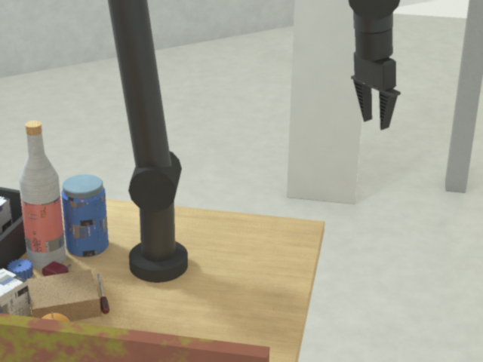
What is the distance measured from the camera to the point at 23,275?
1.76 m

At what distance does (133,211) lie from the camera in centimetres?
201.2

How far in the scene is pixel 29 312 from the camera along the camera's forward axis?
1.66 meters

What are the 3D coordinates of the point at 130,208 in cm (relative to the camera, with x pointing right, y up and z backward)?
(-24.8, -6.2, -202.4)

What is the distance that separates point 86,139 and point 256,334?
263.2 centimetres

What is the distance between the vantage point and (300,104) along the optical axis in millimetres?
3442

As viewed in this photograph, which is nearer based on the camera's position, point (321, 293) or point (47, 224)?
point (47, 224)

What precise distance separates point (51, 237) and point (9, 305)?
7.83 inches

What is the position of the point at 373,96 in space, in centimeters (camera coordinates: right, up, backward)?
(67.7, 43.0, -460.9)

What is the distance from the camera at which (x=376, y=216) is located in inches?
138.51

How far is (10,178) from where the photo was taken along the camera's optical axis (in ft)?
12.34

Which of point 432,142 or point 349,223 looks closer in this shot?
point 349,223

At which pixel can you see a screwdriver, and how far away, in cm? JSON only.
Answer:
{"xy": [103, 299], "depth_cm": 168.8}

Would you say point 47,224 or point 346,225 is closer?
point 47,224

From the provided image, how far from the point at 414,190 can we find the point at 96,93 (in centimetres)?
177.4

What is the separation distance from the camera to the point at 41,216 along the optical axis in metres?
1.74

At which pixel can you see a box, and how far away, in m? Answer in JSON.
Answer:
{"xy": [65, 296], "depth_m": 1.648}

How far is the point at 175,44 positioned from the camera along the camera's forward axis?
525.1 centimetres

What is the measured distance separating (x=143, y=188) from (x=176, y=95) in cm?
295.7
